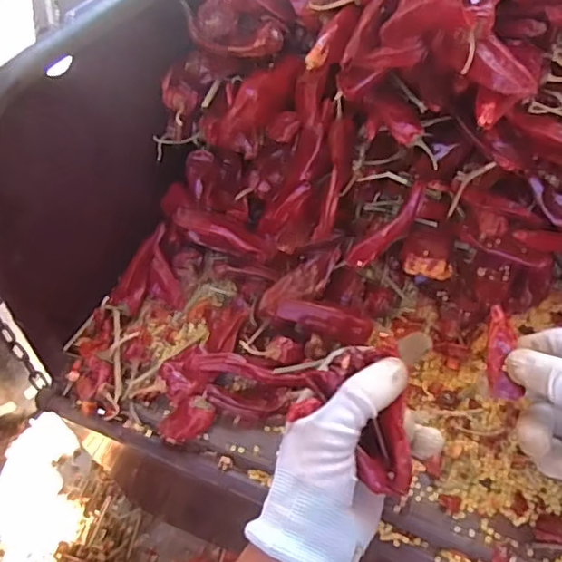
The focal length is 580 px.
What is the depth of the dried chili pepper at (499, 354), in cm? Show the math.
Endpoints: (494, 305), (507, 401)
Real size ~ 5.9 cm
Size in the image = sqrt((507 - 494)**2 + (401 - 305)**2) = 97 px
Depth = focal length * real size / size in the image = 580 * 5.9 / 97 = 35.3 cm
